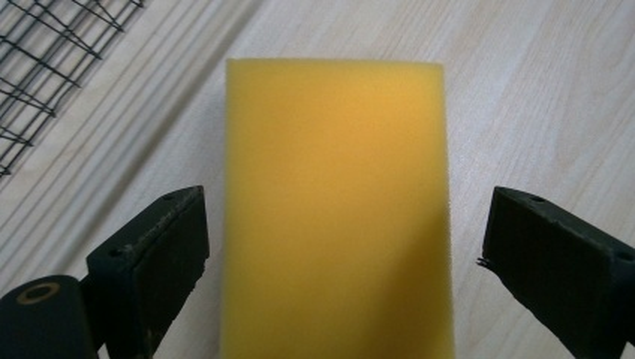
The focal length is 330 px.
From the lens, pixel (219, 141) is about 128 mm away.
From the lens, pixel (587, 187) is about 140 mm away.
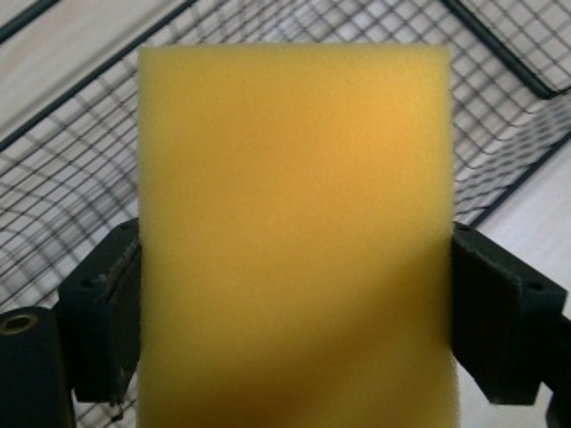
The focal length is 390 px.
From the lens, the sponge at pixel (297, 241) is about 79 mm away.
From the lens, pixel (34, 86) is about 227 mm away.
